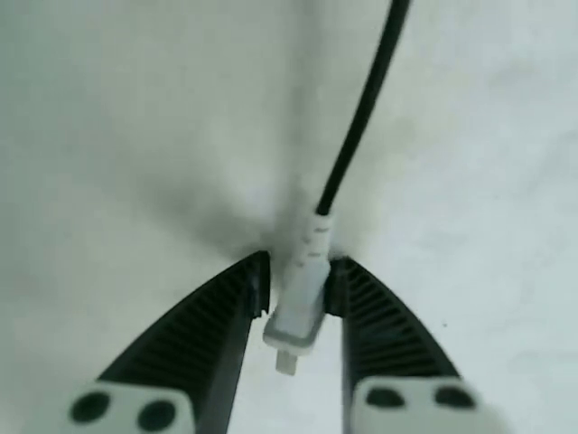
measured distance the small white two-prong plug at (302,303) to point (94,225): 68mm
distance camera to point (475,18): 91mm
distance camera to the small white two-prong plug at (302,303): 120mm
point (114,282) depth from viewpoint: 138mm
